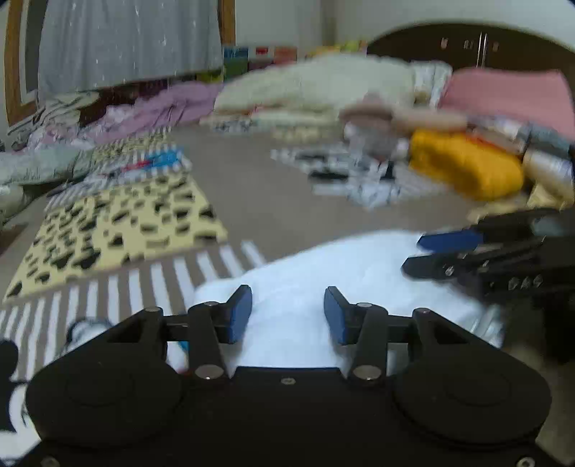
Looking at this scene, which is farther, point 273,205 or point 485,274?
point 273,205

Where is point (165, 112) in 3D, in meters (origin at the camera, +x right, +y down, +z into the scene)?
(-0.545, -0.527, 1.010)

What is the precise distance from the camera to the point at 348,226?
11.48 inches

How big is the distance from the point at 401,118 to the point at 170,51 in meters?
1.39

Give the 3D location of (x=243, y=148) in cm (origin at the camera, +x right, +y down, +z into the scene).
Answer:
(-10.4, -18.9, 58.5)

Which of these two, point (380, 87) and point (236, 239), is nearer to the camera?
point (236, 239)

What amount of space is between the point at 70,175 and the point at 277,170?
22.57 inches

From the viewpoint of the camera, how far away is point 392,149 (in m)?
0.48

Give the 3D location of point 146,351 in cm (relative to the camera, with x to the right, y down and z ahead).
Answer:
(-4.0, 3.3, 6.2)

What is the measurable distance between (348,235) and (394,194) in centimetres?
14.2

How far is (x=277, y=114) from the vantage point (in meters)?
0.89

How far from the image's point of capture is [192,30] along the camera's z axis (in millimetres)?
1096

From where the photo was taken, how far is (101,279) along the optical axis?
212 mm

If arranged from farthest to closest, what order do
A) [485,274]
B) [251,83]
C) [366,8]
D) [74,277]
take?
[366,8] → [251,83] → [74,277] → [485,274]

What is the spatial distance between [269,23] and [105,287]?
1841mm

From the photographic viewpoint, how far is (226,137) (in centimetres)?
71.9

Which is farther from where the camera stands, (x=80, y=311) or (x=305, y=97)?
(x=305, y=97)

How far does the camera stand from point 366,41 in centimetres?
127.0

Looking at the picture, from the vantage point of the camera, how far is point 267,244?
0.27 m

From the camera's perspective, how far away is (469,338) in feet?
0.22

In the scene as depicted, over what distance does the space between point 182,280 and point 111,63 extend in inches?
59.70

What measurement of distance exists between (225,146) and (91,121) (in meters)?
0.84

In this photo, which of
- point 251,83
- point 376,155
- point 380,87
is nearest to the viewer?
point 376,155
